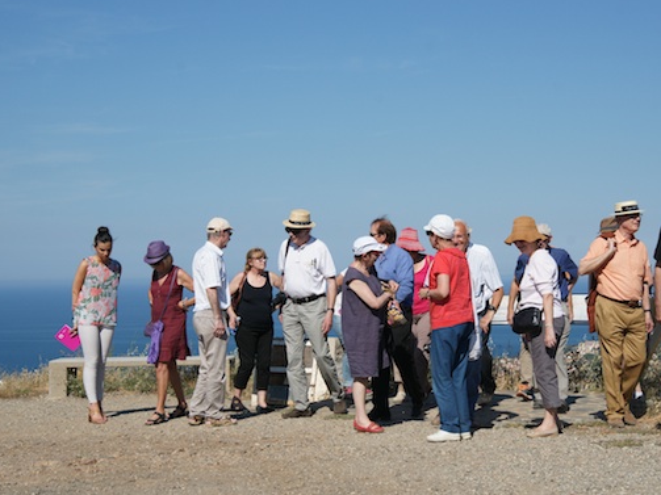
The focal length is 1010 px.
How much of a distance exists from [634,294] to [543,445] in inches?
70.3

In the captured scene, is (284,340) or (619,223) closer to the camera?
(619,223)

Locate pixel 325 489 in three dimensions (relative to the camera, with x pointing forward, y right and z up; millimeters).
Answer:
(7241, -38, -1739)

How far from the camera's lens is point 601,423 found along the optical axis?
9558 mm

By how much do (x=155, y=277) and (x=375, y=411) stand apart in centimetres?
283

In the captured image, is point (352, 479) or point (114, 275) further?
point (114, 275)

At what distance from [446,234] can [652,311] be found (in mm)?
3092

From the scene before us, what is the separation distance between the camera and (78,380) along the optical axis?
13452 millimetres

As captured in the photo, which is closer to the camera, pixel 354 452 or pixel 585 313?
pixel 354 452

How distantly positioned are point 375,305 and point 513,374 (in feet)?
13.8

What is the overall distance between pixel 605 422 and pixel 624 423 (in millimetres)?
231

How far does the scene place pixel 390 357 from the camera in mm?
10380

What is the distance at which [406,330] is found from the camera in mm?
10198

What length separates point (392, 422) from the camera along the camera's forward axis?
1034cm

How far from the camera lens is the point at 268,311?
37.0 feet

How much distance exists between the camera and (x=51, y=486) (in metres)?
7.57

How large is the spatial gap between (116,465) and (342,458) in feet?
6.08

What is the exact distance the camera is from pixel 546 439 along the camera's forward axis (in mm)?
8838

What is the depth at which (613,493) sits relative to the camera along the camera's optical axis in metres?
6.72

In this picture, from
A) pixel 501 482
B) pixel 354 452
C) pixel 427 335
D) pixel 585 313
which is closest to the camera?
pixel 501 482

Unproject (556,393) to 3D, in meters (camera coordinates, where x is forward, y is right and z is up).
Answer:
(8.89, 2.01, -1.30)

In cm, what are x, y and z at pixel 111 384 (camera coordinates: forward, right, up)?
(1424, -308, -192)

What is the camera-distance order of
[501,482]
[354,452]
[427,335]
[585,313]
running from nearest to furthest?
[501,482], [354,452], [427,335], [585,313]
